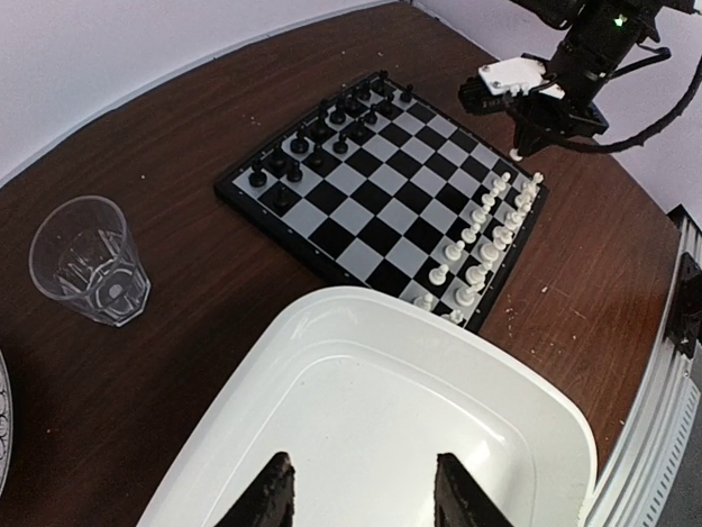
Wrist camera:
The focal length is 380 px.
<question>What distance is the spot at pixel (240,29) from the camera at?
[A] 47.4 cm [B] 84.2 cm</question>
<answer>[A]</answer>
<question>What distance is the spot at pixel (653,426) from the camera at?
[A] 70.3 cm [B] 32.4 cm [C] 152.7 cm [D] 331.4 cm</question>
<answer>[B]</answer>
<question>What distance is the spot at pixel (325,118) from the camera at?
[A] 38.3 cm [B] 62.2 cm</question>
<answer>[A]</answer>
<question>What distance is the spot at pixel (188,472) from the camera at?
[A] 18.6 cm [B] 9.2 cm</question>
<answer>[A]</answer>
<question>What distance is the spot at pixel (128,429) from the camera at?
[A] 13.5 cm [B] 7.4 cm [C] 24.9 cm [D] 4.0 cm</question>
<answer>[C]</answer>
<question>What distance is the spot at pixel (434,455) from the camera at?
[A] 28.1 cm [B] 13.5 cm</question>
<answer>[A]</answer>
